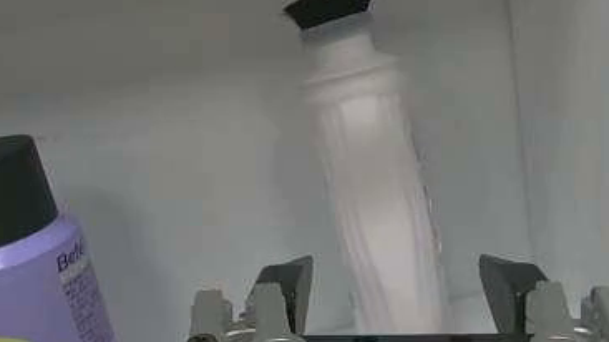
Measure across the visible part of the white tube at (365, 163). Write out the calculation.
True span ≈ 3.2 cm
Endpoints: (324, 173), (417, 152)
Span in pixels = √((417 - 324)² + (173 - 152)²) = 95 px
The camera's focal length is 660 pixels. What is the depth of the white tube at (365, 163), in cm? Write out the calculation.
Depth = focal length · true span / span in pixels = 660 · 3.2 / 95 = 22.2 cm
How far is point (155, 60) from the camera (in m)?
0.26
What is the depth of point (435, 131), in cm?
28.3
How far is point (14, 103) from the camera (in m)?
0.25
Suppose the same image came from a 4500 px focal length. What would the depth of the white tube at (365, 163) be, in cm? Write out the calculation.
Depth = focal length · true span / span in pixels = 4500 · 3.2 / 95 = 151.6 cm
